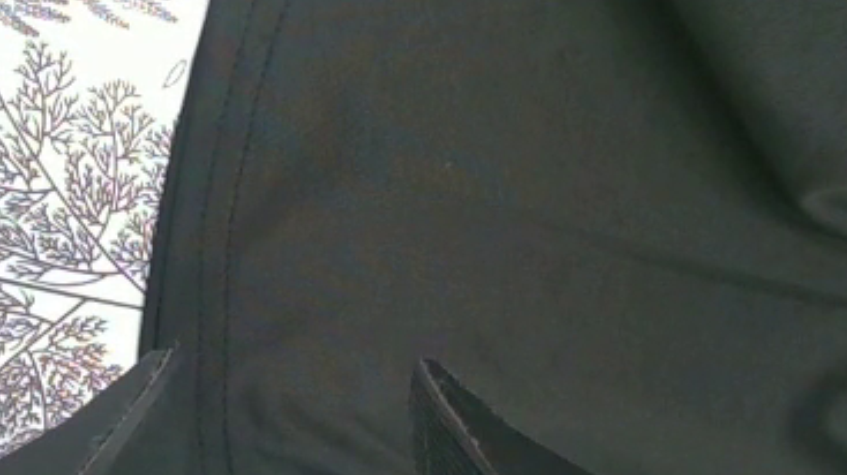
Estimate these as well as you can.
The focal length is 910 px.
Along the tool axis, the black cloth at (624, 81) sits beyond the tool tip by 90 mm.
Compared with the jaws, the black cloth is off to the right.
